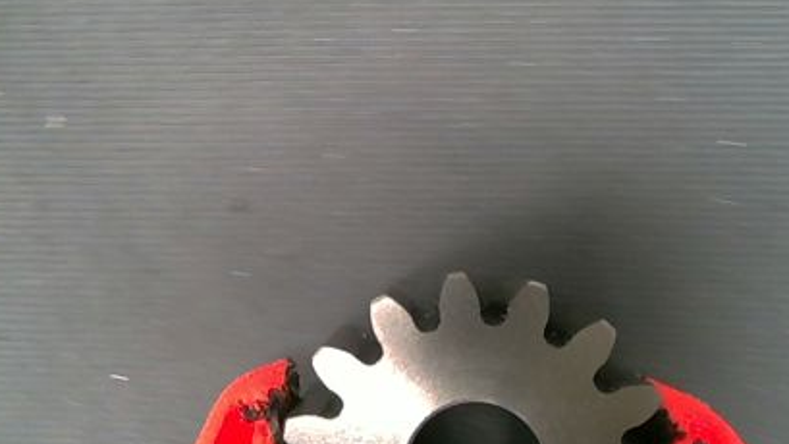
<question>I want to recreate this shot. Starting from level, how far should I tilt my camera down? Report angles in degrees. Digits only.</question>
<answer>87</answer>
